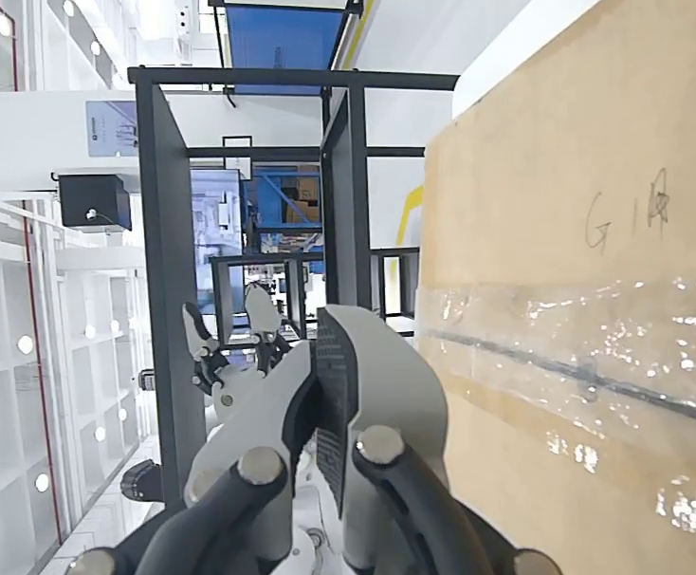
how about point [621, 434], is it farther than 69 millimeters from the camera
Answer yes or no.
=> Yes.
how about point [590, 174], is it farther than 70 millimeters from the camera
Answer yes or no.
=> Yes.
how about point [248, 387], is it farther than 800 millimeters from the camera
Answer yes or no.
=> No.
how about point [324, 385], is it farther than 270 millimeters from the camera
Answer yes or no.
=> No.
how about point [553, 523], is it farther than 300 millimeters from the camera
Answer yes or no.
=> No.
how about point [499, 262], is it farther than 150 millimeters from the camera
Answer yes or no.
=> Yes.
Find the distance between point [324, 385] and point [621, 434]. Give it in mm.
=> 101 millimeters.
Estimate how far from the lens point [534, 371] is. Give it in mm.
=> 187 millimeters.
